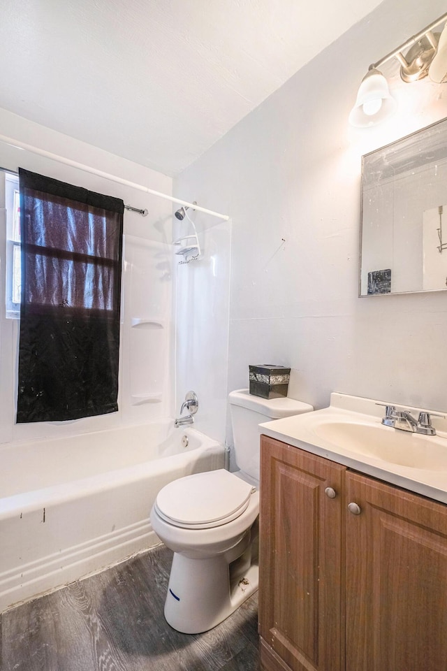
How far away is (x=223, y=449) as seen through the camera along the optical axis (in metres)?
1.83

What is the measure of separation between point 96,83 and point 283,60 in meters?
0.97

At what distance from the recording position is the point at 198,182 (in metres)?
2.19

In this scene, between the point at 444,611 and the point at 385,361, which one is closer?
the point at 444,611

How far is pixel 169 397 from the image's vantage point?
2438mm

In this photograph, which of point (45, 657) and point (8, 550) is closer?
point (45, 657)

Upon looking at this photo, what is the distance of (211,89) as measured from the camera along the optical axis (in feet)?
5.16

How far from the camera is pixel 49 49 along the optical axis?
1354 mm

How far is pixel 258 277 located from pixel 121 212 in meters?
1.17

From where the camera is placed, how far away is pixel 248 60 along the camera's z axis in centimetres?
140

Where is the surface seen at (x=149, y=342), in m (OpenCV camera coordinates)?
(-0.59, 0.06, 2.34)

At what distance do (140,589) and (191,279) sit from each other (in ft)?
6.04

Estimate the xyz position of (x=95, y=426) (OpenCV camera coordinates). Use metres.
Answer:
(-0.90, 0.64, 2.06)

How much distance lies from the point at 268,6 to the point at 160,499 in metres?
2.03

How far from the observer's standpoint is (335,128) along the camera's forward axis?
1.29 metres

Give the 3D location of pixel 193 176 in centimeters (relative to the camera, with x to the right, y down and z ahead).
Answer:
(-23, -121, 223)

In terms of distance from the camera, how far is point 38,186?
175 centimetres

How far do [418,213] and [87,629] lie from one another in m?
1.98

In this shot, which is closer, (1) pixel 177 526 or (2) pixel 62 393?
(1) pixel 177 526

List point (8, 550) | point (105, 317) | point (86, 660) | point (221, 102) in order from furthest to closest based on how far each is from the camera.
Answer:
1. point (105, 317)
2. point (221, 102)
3. point (8, 550)
4. point (86, 660)

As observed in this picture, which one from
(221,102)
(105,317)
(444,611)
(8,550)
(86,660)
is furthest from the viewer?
(105,317)

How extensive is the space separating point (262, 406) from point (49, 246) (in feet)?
5.28

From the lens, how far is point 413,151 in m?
1.04
